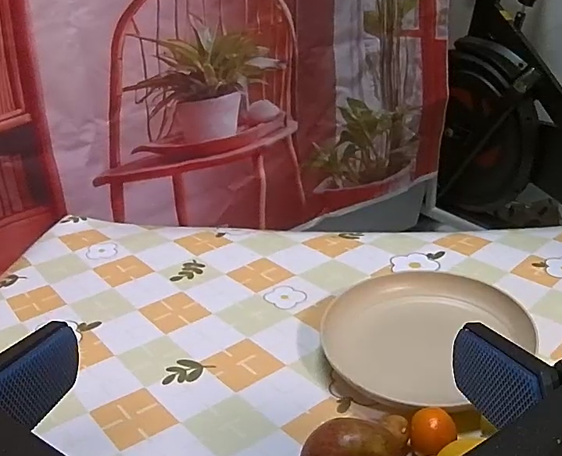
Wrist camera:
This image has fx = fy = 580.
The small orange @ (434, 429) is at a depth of 39.1 cm.
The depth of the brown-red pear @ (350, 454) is 34.6 cm.
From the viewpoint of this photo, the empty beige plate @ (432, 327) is 53.4 cm away.
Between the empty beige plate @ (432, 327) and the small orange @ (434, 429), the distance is 15.5 cm.
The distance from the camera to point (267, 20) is 109.6 cm.
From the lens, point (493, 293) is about 54.2 cm away.
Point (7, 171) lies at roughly 88.0 cm from the camera.
